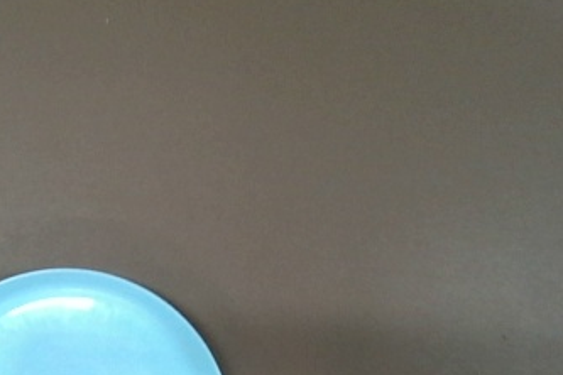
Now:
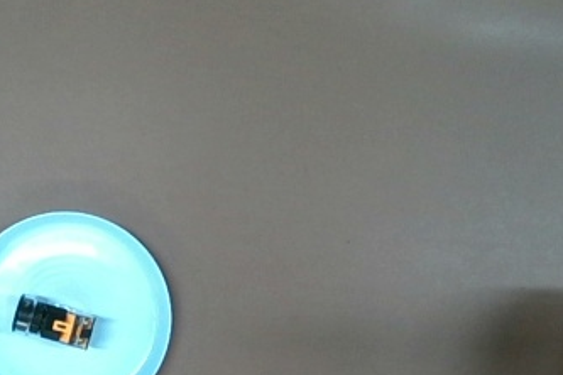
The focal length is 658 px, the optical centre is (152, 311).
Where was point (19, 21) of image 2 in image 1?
out of view
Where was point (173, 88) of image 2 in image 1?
[251, 86]
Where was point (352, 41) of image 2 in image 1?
[529, 30]
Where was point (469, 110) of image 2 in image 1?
out of view
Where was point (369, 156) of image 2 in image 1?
[547, 206]
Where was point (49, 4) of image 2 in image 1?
out of view
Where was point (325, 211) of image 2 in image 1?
[475, 288]
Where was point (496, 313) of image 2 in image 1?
out of view
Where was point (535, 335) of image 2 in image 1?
out of view
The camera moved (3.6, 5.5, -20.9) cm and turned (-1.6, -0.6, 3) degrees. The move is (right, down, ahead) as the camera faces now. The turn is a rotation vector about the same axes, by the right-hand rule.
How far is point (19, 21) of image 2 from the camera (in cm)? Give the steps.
Same point in image 1: out of view, so can't triangulate
Depth ≈ 58.2 cm
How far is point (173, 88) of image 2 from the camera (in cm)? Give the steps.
Same point in image 1: (251, 86)
Lens distortion: small
Corrected for the turn = (251, 86) rotated by (1.6, 0.6, -3) degrees = (247, 60)
Shift in x = 247 − 173 = 74 px
Pixels from centre = 247 − 152 = 95 px
Depth = (focal length × move right − pixels from centre × move ahead) ÷ shift = (658 × 3.6 − 95 × (-20.9)) ÷ 74 = (2368.8 − (-1985.5)) ÷ 74 = 4354.3 ÷ 74 = 58.8 cm
